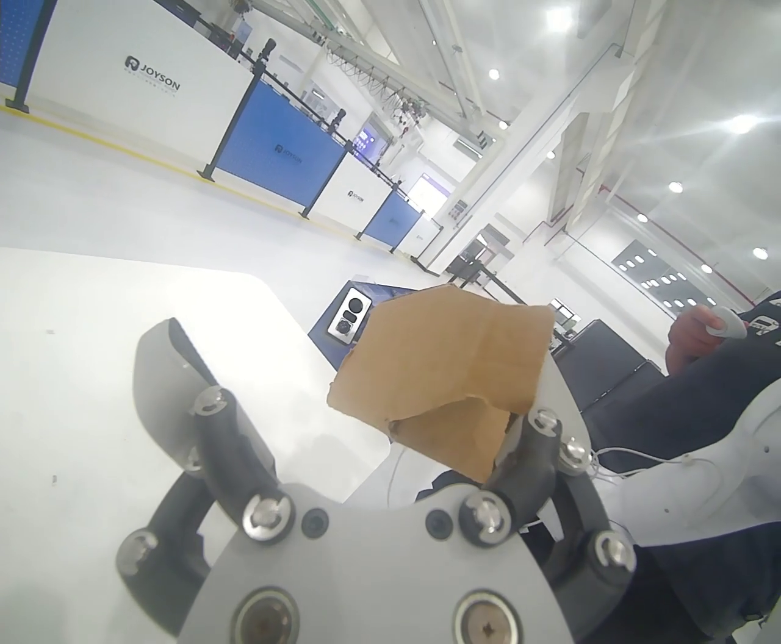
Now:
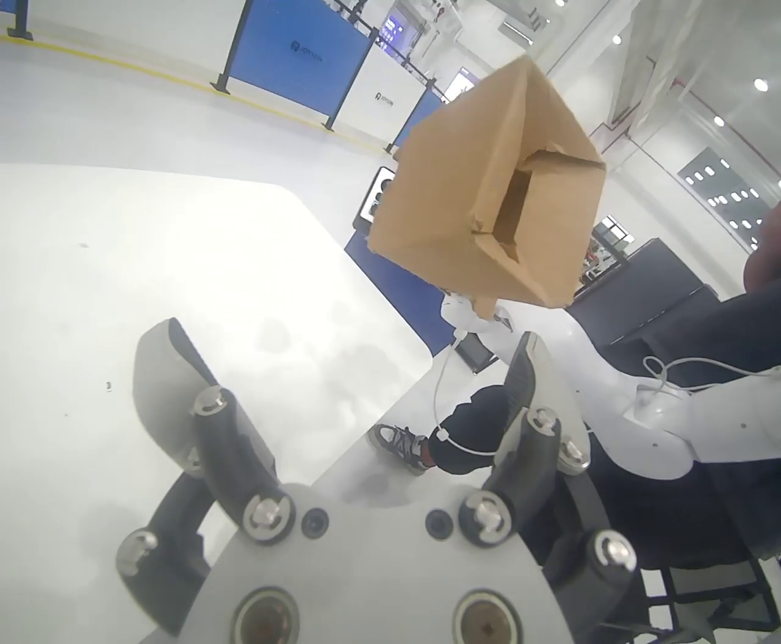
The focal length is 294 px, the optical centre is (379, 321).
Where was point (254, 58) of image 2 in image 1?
[240, 155]
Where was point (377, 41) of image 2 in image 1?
[350, 151]
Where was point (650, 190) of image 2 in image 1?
[589, 276]
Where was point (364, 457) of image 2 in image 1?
hidden
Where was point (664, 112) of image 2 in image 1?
[594, 212]
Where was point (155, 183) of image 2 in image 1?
[132, 273]
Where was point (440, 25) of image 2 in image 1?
[405, 139]
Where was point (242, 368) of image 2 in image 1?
hidden
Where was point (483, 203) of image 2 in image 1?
[392, 361]
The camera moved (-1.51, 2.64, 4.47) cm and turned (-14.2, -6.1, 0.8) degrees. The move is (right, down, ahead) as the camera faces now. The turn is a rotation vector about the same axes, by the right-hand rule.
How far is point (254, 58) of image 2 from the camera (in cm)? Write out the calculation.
Same point in image 1: (240, 155)
Lens distortion: too large to triangulate
Estimated depth ~ 261.4 cm
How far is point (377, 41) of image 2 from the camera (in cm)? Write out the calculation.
Same point in image 1: (350, 151)
Lens distortion: too large to triangulate
Estimated depth ~ 320.4 cm
